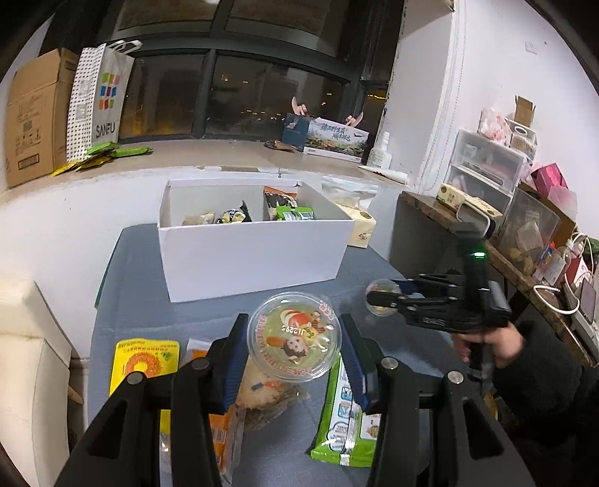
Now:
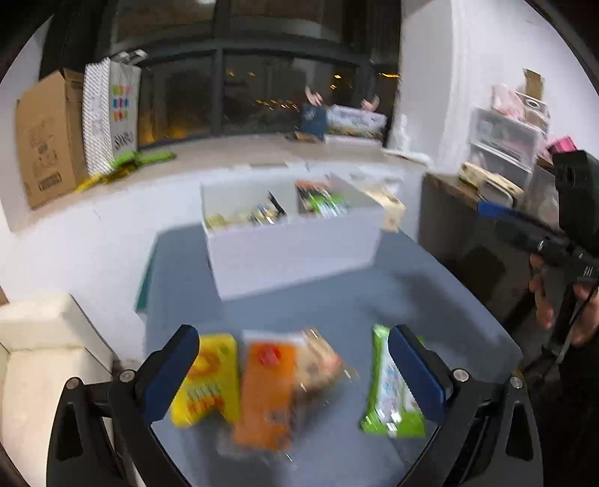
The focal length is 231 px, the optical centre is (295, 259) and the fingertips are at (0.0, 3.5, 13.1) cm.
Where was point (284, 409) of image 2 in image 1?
[223, 426]
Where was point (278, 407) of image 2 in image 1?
[217, 423]
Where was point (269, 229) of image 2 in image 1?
[225, 229]
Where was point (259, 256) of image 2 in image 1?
[212, 258]
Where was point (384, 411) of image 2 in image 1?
[337, 438]
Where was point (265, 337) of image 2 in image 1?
[208, 345]
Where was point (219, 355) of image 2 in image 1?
[161, 360]
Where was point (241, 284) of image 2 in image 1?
[193, 288]
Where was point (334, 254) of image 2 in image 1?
[295, 265]
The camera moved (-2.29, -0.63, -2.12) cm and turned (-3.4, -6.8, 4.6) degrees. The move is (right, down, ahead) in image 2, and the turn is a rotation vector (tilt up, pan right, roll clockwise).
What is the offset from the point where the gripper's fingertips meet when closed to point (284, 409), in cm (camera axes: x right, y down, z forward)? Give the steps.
Match in image 1: (223, 426)
Lens distortion: too large to triangulate
Estimated depth ~ 19.6 cm
Right of the camera ~ -1.1 cm
Down from the camera ~ 15.1 cm
From the fingertips = (right, down, depth) - fingertips = (-1.1, 15.1, 19.6) - (0.0, 3.5, 13.1) = (-1.1, 11.6, 6.5) cm
If I closed now, would that point be between the fingertips? no
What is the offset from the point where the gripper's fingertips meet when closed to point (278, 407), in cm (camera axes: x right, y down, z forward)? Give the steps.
Match in image 1: (217, 423)
Lens distortion: too large to triangulate
Estimated depth ~ 19.8 cm
Right of the camera ~ -1.7 cm
Down from the camera ~ 14.8 cm
From the fingertips = (right, down, depth) - fingertips = (-1.7, 14.8, 19.8) - (0.0, 3.5, 13.1) = (-1.7, 11.3, 6.7) cm
If I closed now, would that point be between the fingertips? no
